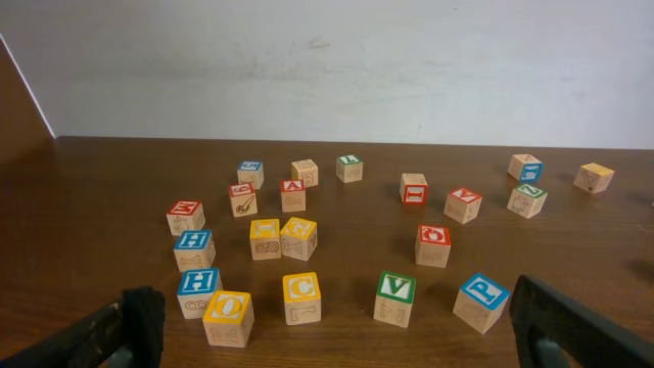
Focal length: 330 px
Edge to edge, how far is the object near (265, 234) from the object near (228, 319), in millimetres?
71 mm
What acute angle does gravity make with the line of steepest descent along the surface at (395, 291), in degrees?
88 deg
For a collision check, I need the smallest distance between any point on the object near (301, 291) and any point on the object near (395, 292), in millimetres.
46 mm
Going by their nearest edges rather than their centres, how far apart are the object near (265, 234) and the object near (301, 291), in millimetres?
57 mm
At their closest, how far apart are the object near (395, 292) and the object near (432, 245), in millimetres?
55 mm
